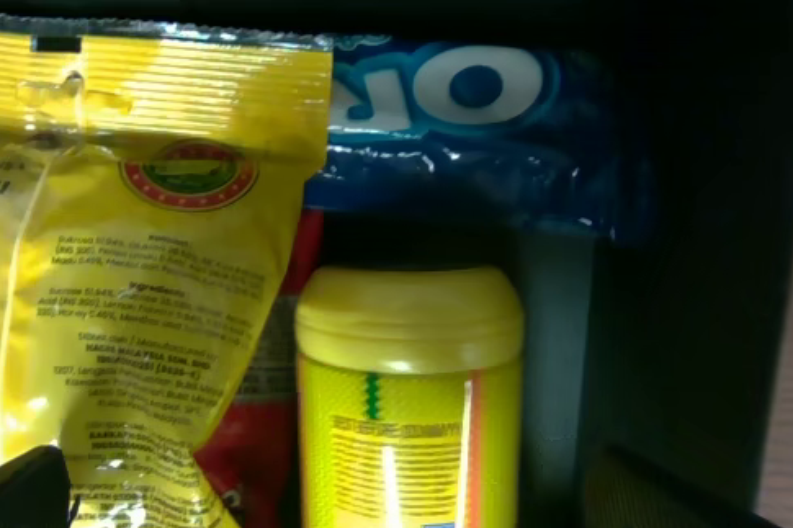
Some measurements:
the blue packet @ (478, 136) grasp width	0.039 m
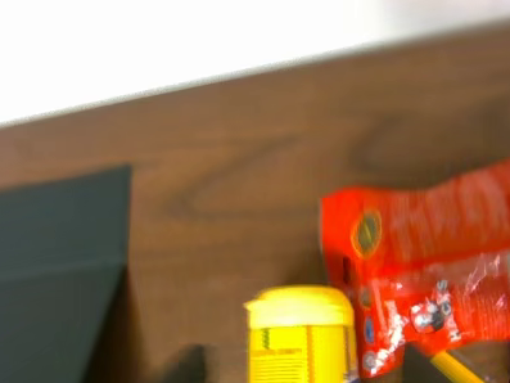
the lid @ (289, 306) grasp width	0.020 m
